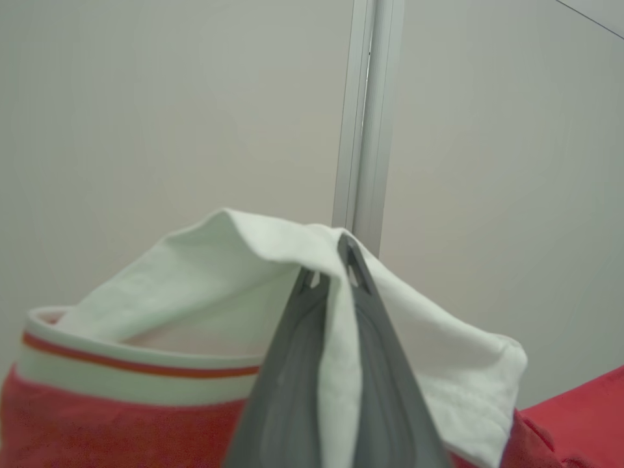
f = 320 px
Input: Guess how far the pale wall near (121, 129) is from the lens.
Output: That's 35.5 centimetres.
Input: Guess how far the point at (392, 218) is from the lens.
Output: That's 44.5 centimetres.
Input: Guess how far the point at (598, 251) is from the lens.
Output: That's 55.4 centimetres.
Input: Guess how far the point at (540, 216) is from the lens.
Output: That's 51.2 centimetres.
Input: Guess how far the point at (6, 195) is from the lens.
Output: That's 34.6 centimetres.
Input: Guess how far the point at (82, 147) is from the lens.
Output: That's 34.6 centimetres.
Input: Guess how far the point at (395, 257) is from the lens.
Output: The camera is 45.1 centimetres from the point at (395, 257).
Input: the depth at the point at (342, 135)?
Output: Maybe 42.5 centimetres.
